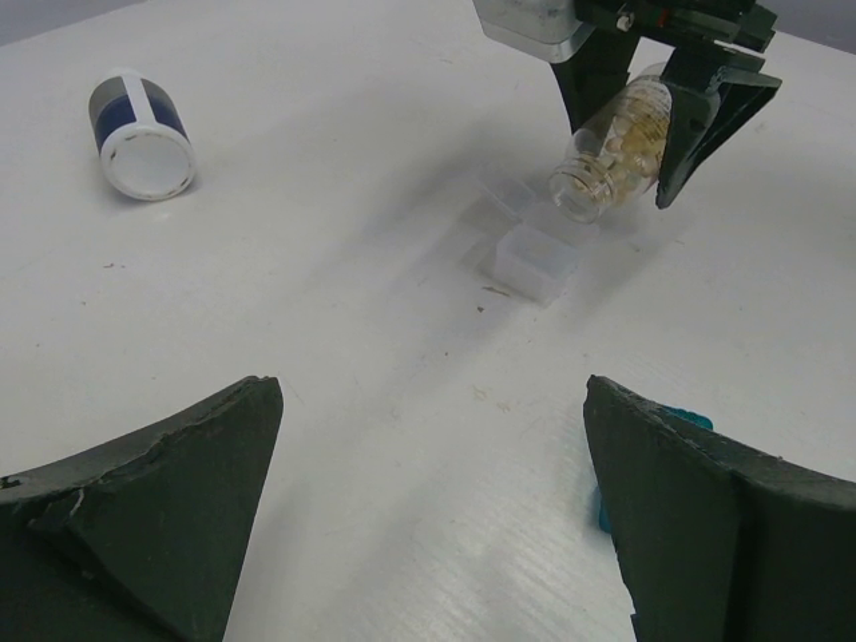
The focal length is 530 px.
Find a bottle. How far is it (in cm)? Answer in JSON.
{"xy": [613, 159], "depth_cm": 27.8}
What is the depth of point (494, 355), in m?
0.268
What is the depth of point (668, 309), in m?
0.292
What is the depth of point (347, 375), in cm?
25.7
